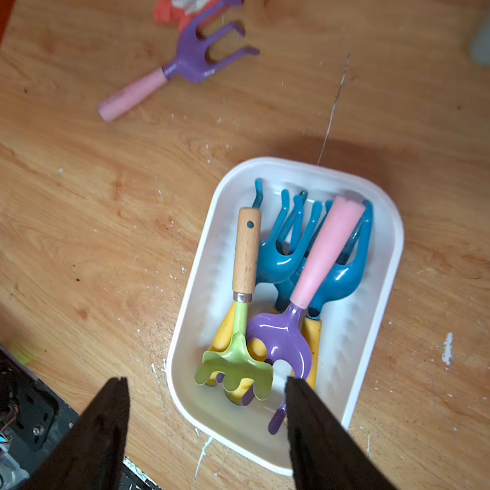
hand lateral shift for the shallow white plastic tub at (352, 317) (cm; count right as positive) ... 13.6
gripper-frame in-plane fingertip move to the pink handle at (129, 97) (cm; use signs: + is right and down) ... [-11.3, -8.2]
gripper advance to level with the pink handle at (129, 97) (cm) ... 33.8
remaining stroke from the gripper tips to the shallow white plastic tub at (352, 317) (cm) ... 14.8
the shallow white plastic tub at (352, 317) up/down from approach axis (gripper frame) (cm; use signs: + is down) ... 9.7
